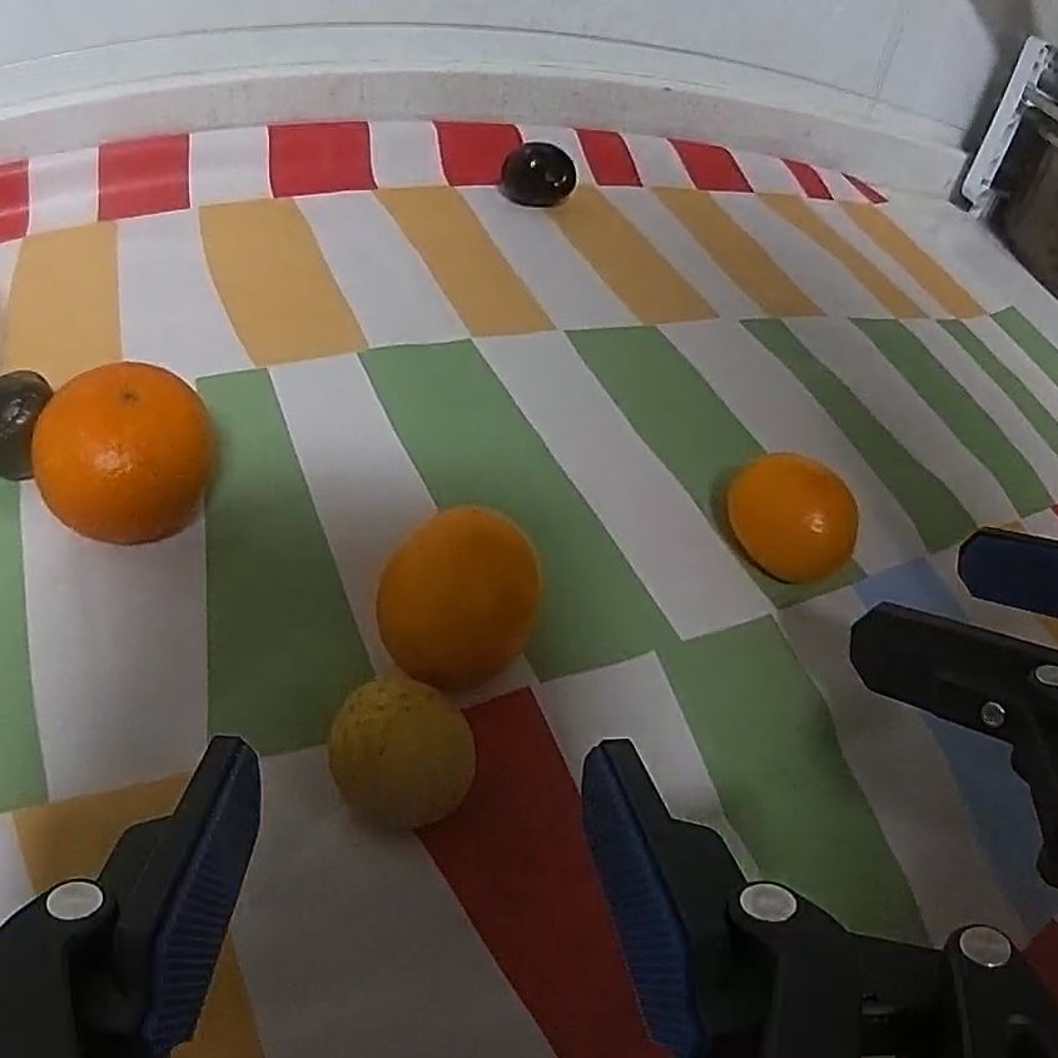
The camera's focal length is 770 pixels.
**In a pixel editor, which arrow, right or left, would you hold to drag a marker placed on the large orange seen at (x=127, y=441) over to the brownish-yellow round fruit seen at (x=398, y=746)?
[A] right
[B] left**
A

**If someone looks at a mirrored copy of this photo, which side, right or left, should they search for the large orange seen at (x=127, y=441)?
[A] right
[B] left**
A

